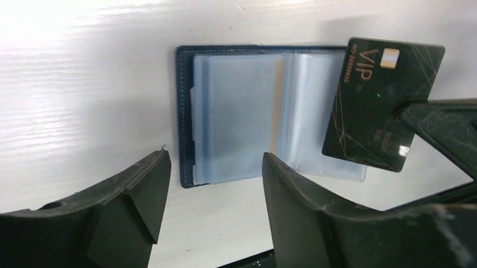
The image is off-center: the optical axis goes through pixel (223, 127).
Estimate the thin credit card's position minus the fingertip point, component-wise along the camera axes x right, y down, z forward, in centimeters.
11.0, -5.4, 1.5
